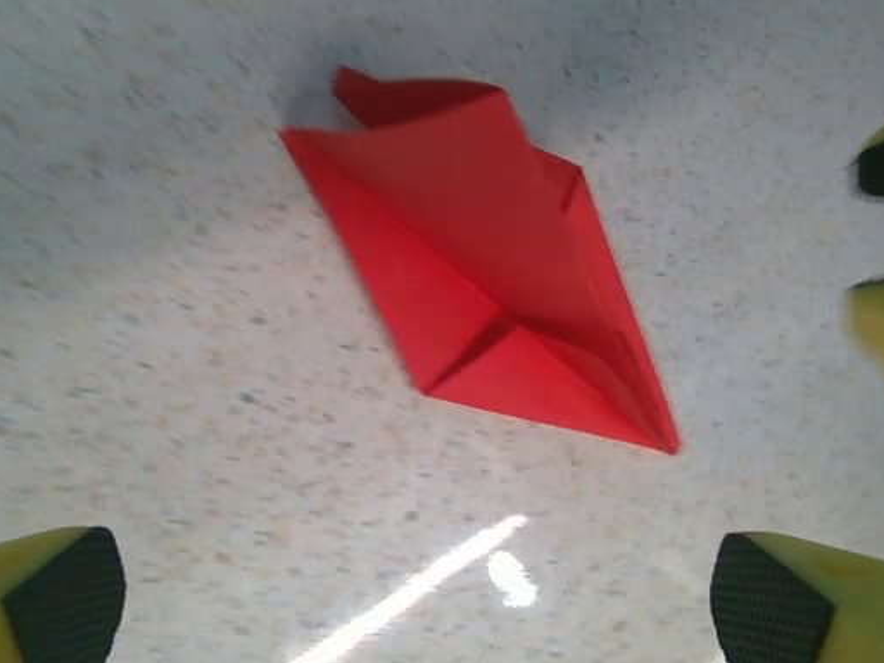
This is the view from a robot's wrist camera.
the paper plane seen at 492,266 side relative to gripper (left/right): right
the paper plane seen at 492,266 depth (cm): 24.1
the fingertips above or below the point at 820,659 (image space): above
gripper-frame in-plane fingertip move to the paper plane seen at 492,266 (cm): right 2.7 / down 2.1
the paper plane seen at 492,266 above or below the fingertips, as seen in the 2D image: above
